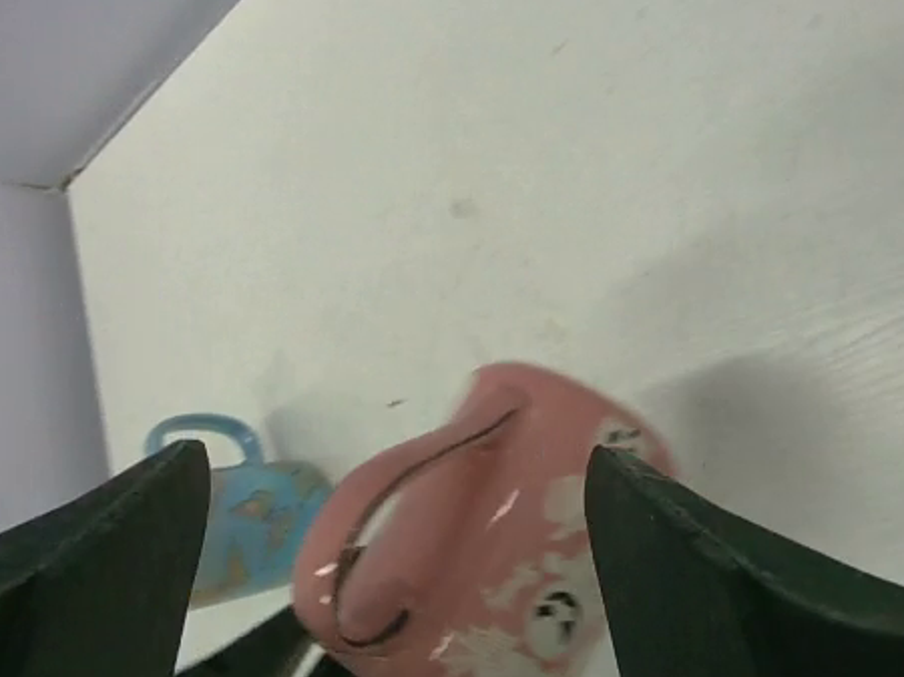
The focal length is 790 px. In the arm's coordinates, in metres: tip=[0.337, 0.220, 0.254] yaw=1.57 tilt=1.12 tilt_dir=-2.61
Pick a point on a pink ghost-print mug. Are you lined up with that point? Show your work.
Pink ghost-print mug: at (467, 609)
Spot straight below the gripper: (843, 415)
Error right in the image: about -0.045 m
Error up in the image: about -0.053 m
Image right, in the arm's axes = (cos(yaw), sin(yaw)) = (cos(1.57), sin(1.57)) = (0.001, 1.000)
Image up, in the arm's axes = (-sin(yaw), cos(yaw)) = (-1.000, 0.001)
Move = error right * image right + error up * image up = -0.045 * (0.001, 1.000) + (-0.053) * (-1.000, 0.001) = (0.053, -0.045) m
Target = tip + move = (0.337, 0.220) + (0.053, -0.045) = (0.390, 0.175) m
Distance to move = sqrt(0.053^2 + (-0.045)^2) = 0.070 m
Lined up (within 0.02 m)? 0.070 >= 0.02, so no
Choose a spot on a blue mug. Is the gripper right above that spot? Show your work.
Blue mug: at (266, 503)
Spot straight below the gripper: (843, 415)
Error right in the image: about -0.313 m
Error up in the image: about -0.065 m
Image right, in the arm's axes = (cos(yaw), sin(yaw)) = (cos(1.57), sin(1.57)) = (0.001, 1.000)
Image up, in the arm's axes = (-sin(yaw), cos(yaw)) = (-1.000, 0.001)
Move = error right * image right + error up * image up = -0.313 * (0.001, 1.000) + (-0.065) * (-1.000, 0.001) = (0.065, -0.313) m
Target = tip + move = (0.337, 0.220) + (0.065, -0.313) = (0.402, -0.093) m
Distance to move = sqrt(0.065^2 + (-0.313)^2) = 0.320 m
Lined up (within 0.02 m)? 0.320 >= 0.02, so no
